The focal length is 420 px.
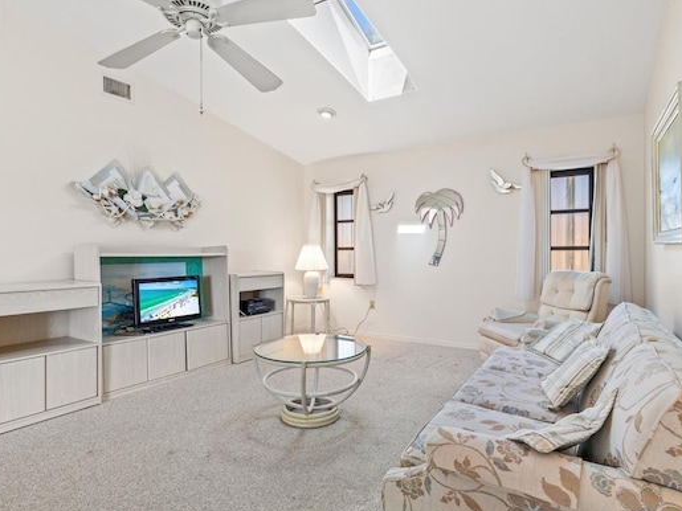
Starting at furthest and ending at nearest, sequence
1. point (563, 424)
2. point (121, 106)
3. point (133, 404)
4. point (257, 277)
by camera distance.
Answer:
point (257, 277) > point (121, 106) > point (133, 404) > point (563, 424)

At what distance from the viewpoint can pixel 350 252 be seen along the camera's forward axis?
5.73 metres

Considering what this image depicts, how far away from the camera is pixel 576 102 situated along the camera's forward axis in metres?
3.74

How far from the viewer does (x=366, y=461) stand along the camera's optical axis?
2.25 metres

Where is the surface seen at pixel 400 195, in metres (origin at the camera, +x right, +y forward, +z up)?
(0.74, 5.15, 0.75)

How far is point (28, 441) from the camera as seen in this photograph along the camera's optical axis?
255 cm

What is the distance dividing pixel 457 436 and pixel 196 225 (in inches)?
152

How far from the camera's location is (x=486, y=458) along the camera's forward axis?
1.17 metres

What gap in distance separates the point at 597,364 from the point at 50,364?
11.0 ft

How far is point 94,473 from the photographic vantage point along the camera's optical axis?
85.4 inches

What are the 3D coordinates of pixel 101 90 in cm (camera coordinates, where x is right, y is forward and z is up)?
(-210, 369, 145)

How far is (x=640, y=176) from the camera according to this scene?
12.5 ft

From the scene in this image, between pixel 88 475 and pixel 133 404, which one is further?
pixel 133 404

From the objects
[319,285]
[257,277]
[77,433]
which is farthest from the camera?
[319,285]

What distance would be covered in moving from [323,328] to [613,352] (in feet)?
13.7

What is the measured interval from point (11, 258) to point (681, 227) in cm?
429

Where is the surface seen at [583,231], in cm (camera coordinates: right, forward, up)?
(243, 413, 25)

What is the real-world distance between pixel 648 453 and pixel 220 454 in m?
2.05

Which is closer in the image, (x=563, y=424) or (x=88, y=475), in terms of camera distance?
(x=563, y=424)

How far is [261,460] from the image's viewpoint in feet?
7.45

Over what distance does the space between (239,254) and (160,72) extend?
6.77ft

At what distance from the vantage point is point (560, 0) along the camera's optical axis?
266 centimetres

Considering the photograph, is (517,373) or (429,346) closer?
(517,373)
